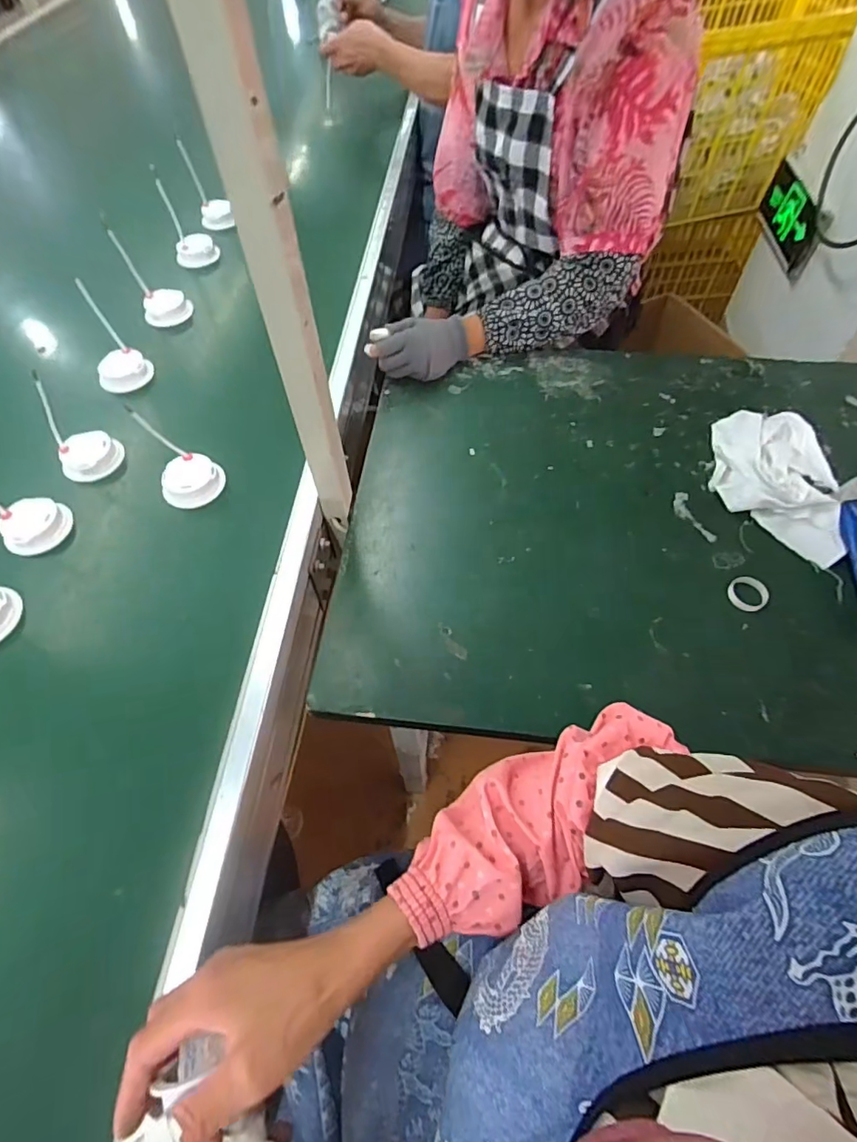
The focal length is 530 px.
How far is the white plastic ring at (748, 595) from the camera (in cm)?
57.1
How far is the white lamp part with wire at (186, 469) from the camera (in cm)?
60.6
